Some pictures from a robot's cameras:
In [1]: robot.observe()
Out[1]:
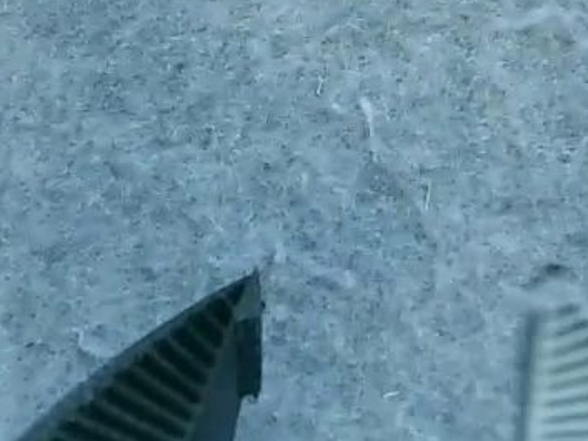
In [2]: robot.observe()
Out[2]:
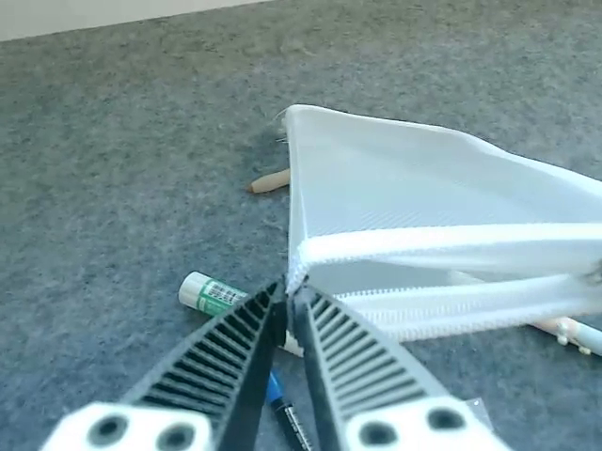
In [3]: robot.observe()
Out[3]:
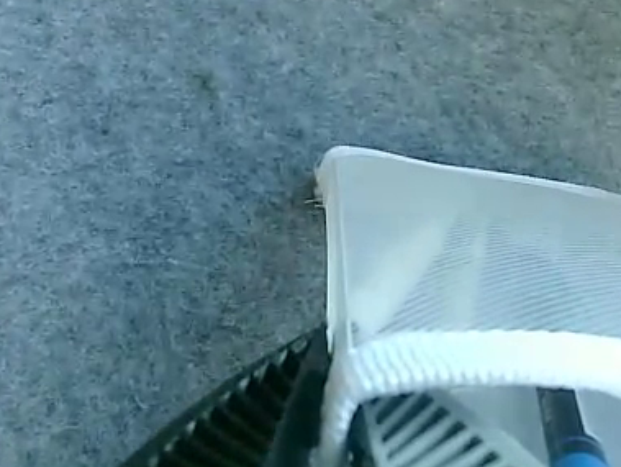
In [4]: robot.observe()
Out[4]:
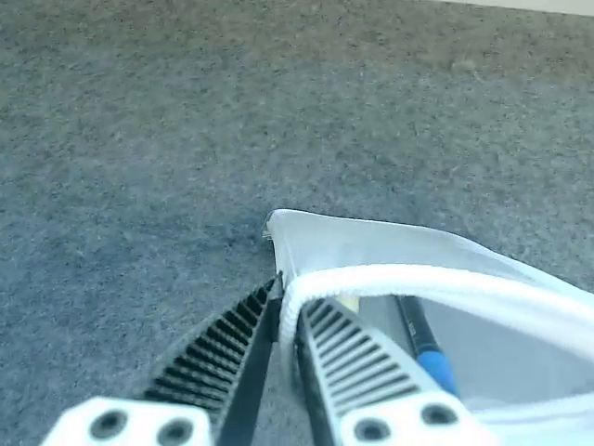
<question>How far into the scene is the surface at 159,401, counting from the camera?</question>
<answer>0.08 m</answer>
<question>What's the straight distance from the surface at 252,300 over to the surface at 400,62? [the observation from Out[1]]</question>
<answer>0.08 m</answer>
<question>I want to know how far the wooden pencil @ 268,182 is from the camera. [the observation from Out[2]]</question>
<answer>0.30 m</answer>
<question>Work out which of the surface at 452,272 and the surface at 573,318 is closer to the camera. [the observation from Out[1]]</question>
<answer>the surface at 573,318</answer>
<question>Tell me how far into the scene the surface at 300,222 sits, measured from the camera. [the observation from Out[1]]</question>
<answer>0.17 m</answer>
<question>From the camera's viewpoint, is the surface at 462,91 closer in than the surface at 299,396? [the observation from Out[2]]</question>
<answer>no</answer>
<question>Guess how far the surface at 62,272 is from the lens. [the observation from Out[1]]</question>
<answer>0.19 m</answer>
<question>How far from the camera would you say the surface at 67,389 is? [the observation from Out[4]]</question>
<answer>0.26 m</answer>
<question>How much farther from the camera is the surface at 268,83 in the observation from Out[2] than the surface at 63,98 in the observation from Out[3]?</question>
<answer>0.07 m</answer>
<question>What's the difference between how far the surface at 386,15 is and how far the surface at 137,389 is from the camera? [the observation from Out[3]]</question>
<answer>0.08 m</answer>
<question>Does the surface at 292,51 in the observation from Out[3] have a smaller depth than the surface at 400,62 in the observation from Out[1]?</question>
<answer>no</answer>
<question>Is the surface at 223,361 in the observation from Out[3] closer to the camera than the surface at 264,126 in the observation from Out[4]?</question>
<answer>yes</answer>
